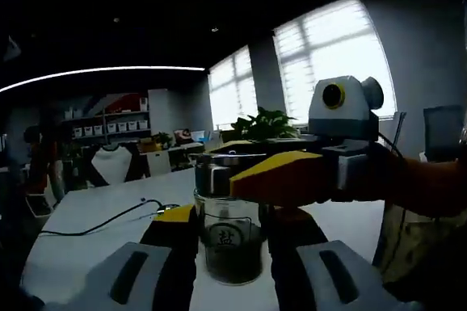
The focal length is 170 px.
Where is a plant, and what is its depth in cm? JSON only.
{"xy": [271, 123], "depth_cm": 96.8}
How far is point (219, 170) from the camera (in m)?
0.087
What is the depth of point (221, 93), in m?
4.156
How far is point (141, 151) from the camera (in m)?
2.733
